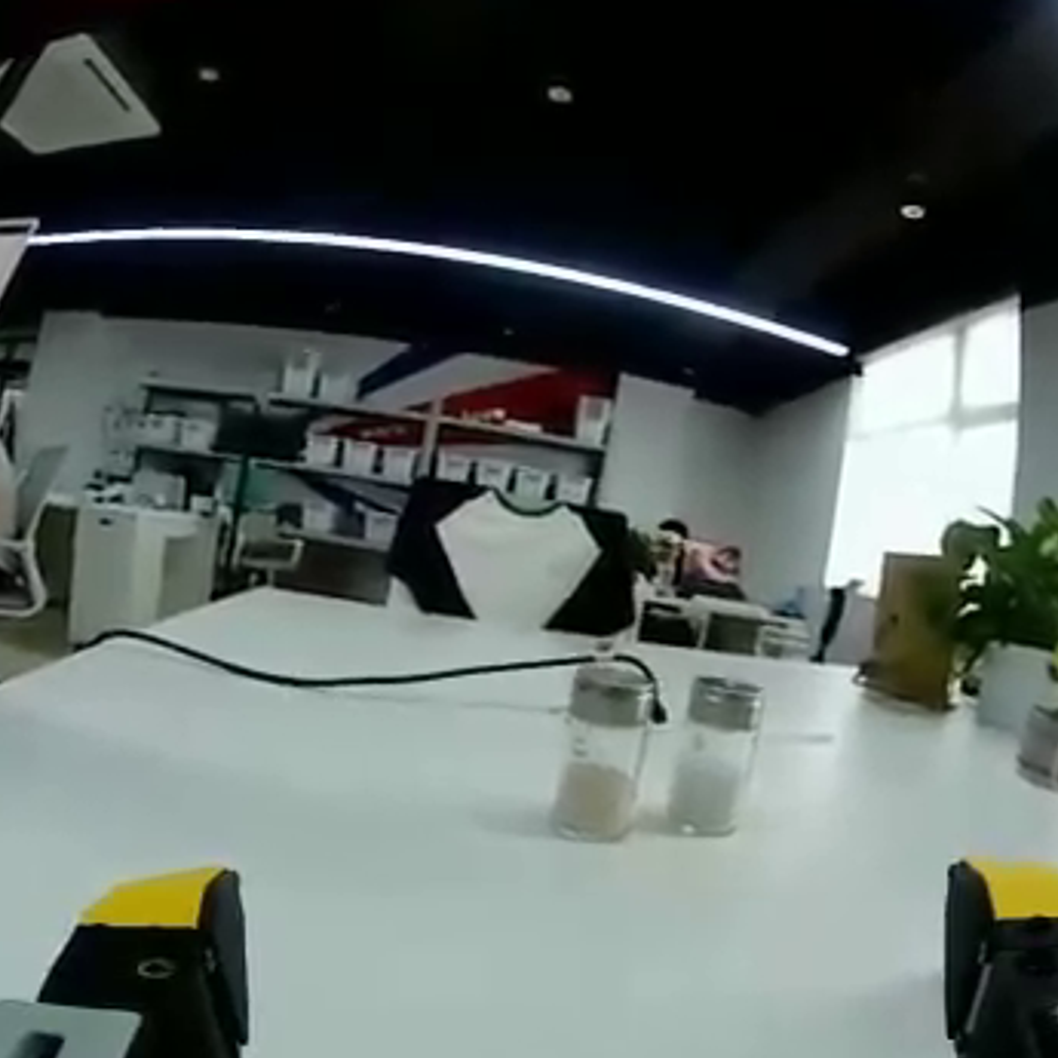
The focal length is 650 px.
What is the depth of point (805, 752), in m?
0.587
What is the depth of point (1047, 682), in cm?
78.8
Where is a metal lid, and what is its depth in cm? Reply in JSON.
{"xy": [719, 703], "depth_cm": 36.4}
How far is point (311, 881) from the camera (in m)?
0.229
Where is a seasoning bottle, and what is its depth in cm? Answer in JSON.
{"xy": [611, 703], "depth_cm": 33.2}
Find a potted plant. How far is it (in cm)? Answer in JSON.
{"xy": [1047, 584], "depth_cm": 79.6}
